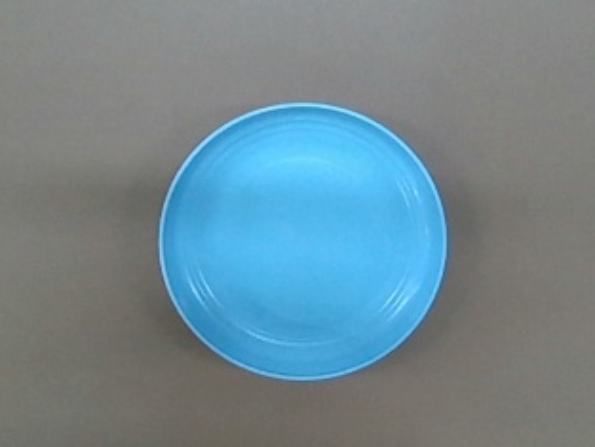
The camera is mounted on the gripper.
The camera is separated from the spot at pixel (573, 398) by 56.2 centimeters.
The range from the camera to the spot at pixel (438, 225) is 50.3 centimeters.
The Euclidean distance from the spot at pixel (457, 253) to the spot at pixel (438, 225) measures 4.1 centimeters.
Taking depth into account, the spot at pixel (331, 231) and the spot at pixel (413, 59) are 13.0 centimeters apart.
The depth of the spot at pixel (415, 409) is 56.2 centimeters.
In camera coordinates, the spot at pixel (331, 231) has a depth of 52.2 centimeters.
